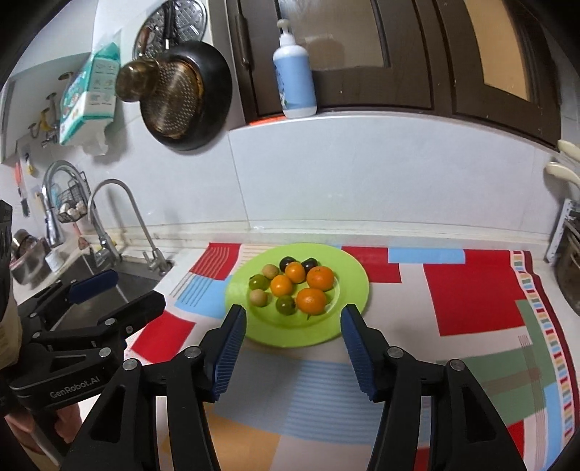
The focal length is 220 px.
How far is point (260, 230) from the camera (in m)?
0.450
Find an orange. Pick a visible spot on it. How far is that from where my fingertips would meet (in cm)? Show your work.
Where the fingertips would meet: pixel (295, 310), depth ≈ 12.9 cm
Orange: pixel (321, 277), depth ≈ 32.5 cm
Ahead = object depth − fingertip depth = 32.5 − 12.9 = 19.6 cm
Right of the fingertips ≈ 4.0 cm
Down from the fingertips ≈ 0.5 cm
Total distance = √(ahead² + right² + down²) = √(19.6² + 4.0² + 0.5²) = 20.0 cm
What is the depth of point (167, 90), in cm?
27.3
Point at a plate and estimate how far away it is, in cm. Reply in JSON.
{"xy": [268, 328], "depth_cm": 28.5}
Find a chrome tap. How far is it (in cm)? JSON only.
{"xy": [160, 262], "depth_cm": 46.3}
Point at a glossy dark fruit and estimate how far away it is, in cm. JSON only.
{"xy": [286, 260], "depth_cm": 37.5}
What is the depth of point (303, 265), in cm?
36.2
